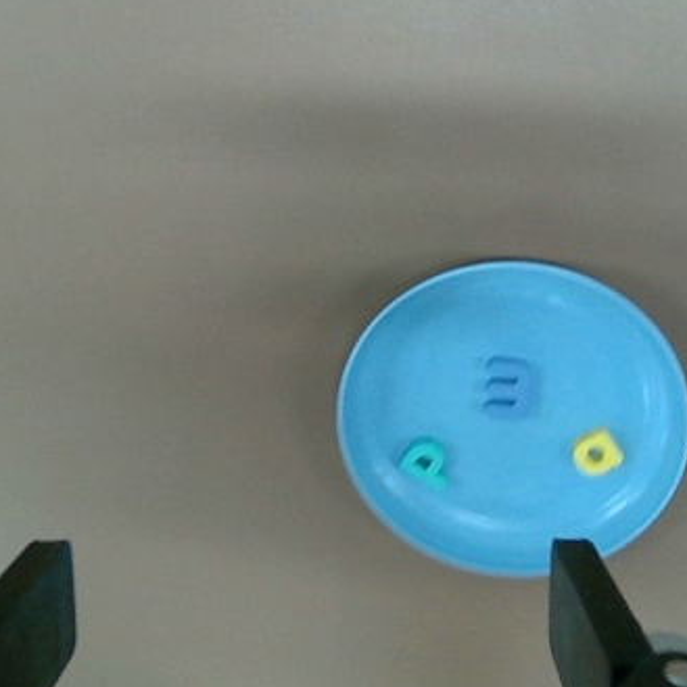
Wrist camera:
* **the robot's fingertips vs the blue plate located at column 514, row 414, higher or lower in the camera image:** Lower.
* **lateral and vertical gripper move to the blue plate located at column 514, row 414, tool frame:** 96 millimetres right and 59 millimetres down.
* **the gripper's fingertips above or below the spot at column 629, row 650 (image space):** Above.
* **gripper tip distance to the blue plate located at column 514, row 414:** 320 millimetres.
